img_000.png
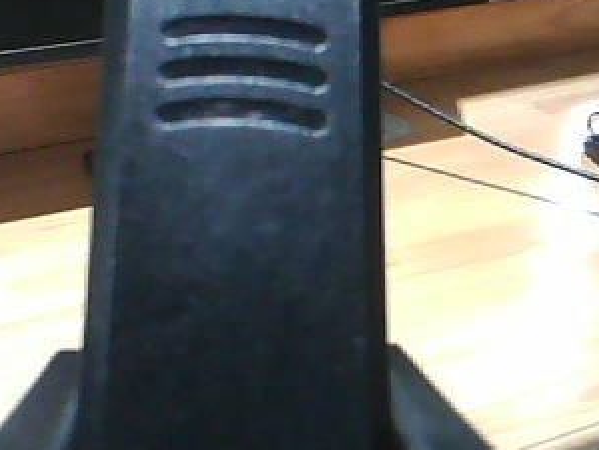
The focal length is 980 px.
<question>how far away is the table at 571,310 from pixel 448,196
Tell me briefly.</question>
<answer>Around 18 cm, point to point.</answer>
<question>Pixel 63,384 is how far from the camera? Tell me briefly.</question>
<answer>It's about 10 cm away.</answer>
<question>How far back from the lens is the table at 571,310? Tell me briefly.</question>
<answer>74 cm or so.</answer>
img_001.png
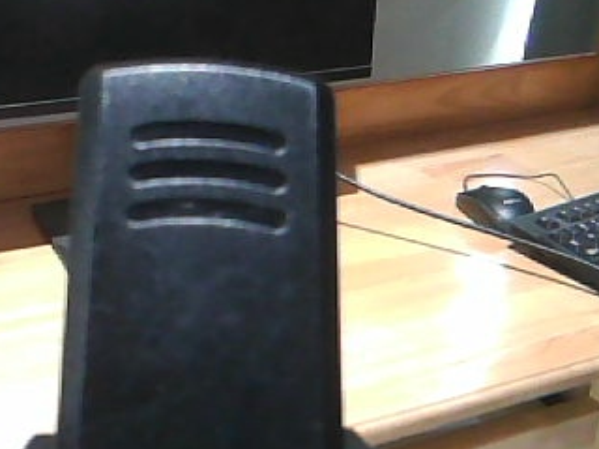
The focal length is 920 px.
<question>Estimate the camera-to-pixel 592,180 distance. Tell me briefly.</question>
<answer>118 cm.</answer>
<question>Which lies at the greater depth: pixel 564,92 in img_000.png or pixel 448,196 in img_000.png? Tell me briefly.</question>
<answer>Probably pixel 564,92 in img_000.png.</answer>
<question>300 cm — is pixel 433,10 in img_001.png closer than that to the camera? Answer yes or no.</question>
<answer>Yes.</answer>
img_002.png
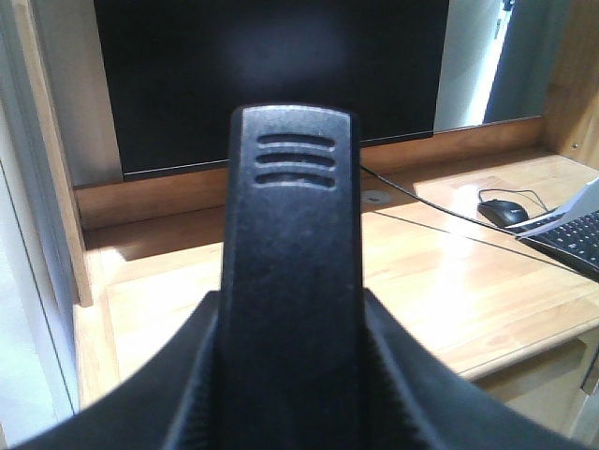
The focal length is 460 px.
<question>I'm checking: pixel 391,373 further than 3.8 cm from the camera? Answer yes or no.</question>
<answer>Yes.</answer>
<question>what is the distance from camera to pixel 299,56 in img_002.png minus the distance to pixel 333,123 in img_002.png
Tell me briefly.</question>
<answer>About 55 cm further away.</answer>
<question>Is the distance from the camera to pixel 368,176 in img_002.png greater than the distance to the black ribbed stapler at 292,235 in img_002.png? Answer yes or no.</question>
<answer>Yes.</answer>
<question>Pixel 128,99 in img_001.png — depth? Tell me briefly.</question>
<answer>11 cm.</answer>
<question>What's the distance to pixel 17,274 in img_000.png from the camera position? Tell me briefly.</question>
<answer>74 cm, roughly.</answer>
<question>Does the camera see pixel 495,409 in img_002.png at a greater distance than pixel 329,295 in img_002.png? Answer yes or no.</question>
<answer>No.</answer>
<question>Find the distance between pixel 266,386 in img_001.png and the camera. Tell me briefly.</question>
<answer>It's 10 cm away.</answer>
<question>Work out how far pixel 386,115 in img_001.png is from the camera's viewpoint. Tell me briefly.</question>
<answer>It's about 127 cm away.</answer>
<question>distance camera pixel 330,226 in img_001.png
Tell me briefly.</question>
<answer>11 cm from the camera.</answer>
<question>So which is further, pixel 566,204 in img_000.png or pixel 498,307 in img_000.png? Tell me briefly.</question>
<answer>I think pixel 566,204 in img_000.png.</answer>
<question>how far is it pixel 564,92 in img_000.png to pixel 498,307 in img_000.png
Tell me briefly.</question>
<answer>They're about 44 cm apart.</answer>
